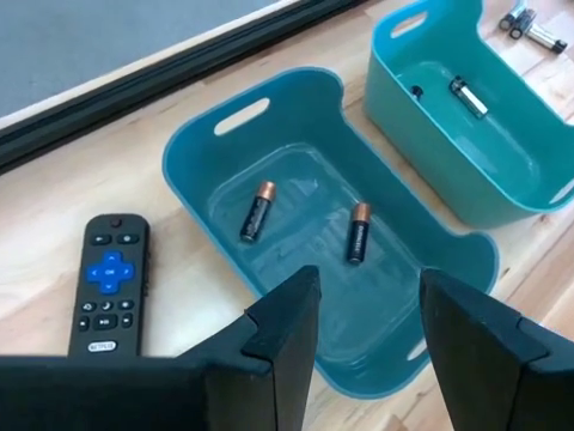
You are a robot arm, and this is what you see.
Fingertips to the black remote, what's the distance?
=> 21.4 centimetres
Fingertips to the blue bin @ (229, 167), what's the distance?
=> 22.2 centimetres
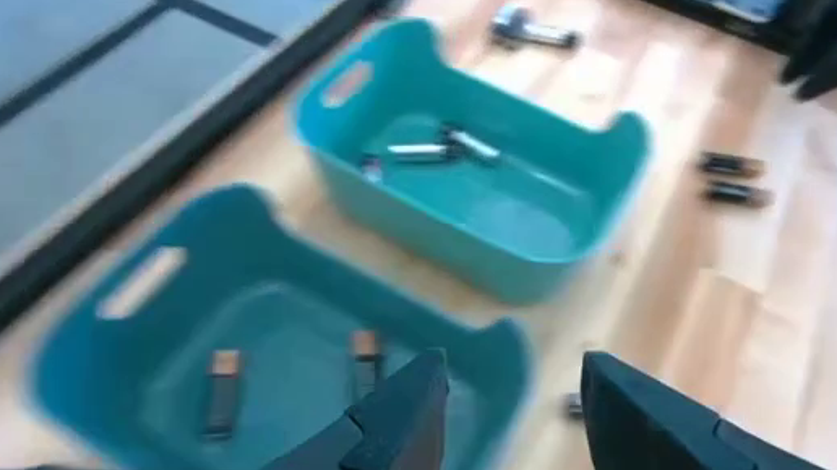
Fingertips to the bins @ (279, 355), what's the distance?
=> 23.8 centimetres
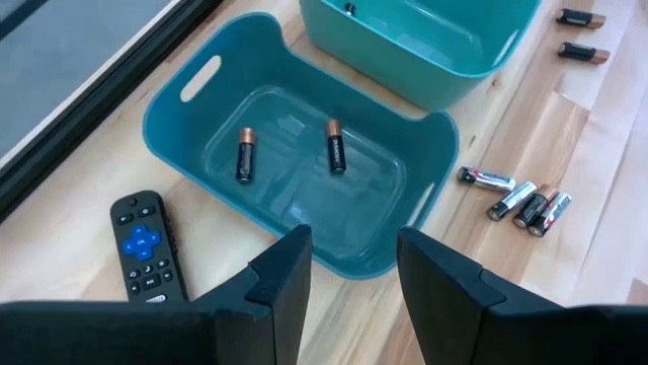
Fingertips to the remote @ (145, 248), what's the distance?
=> 20.9 centimetres
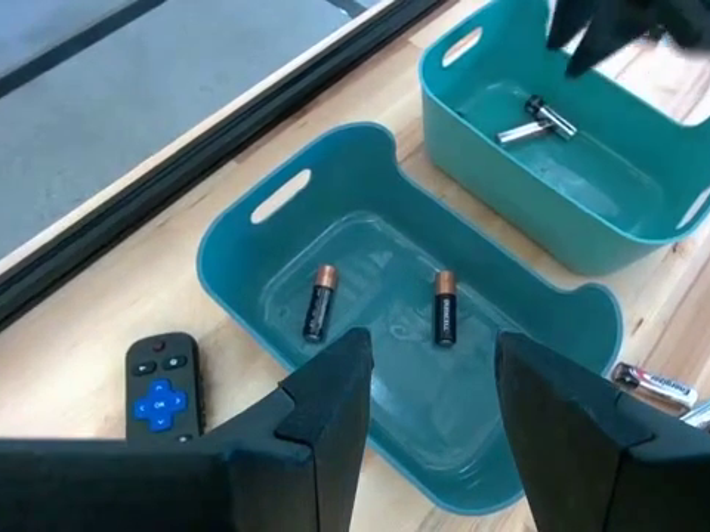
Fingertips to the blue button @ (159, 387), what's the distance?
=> 21.9 centimetres
